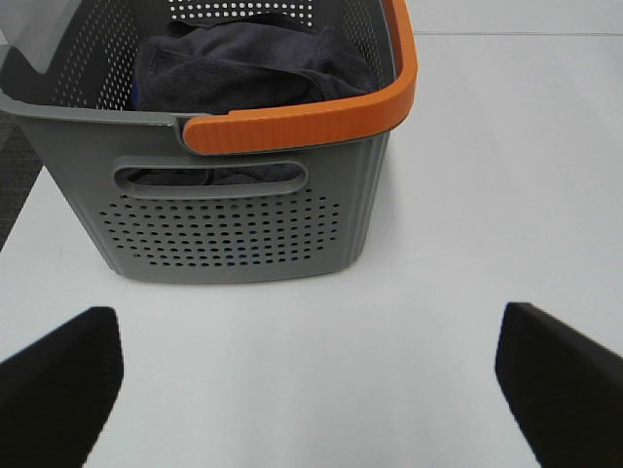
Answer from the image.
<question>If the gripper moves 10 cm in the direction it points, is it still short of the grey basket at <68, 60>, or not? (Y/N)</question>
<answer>Y</answer>
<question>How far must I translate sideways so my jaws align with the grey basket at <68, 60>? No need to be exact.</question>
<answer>left 0.19 m</answer>
